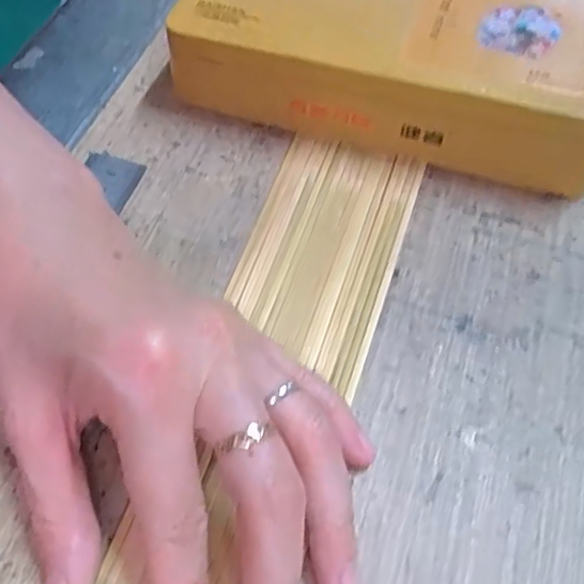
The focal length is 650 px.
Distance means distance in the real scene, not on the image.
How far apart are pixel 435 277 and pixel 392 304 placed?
21mm

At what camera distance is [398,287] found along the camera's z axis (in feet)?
0.808

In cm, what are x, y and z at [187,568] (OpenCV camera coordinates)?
(-2.7, 7.1, 16.1)

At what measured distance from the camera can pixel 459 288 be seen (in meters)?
0.247

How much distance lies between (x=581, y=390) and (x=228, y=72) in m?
0.184

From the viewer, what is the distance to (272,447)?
6.39 inches

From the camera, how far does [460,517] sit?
20.0 cm

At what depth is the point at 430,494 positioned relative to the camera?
20.3 cm

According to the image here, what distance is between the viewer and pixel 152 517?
0.526ft

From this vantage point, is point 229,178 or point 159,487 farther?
point 229,178

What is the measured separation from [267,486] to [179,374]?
35 millimetres

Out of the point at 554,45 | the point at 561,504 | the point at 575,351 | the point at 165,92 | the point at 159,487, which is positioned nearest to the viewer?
the point at 159,487

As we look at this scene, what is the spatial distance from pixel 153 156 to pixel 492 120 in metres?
0.137

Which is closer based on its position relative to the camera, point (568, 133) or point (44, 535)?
point (44, 535)

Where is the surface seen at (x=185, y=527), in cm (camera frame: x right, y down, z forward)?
(-2.7, 6.0, 16.1)

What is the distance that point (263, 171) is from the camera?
0.277 m

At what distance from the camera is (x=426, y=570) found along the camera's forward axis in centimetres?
19.0

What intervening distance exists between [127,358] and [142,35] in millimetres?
229

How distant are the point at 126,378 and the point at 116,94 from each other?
192 millimetres

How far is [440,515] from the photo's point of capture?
200 mm

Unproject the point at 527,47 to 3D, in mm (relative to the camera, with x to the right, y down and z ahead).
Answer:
(89, -93, 268)

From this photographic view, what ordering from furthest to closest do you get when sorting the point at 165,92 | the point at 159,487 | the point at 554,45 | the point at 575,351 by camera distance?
1. the point at 165,92
2. the point at 554,45
3. the point at 575,351
4. the point at 159,487

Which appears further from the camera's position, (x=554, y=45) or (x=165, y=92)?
(x=165, y=92)
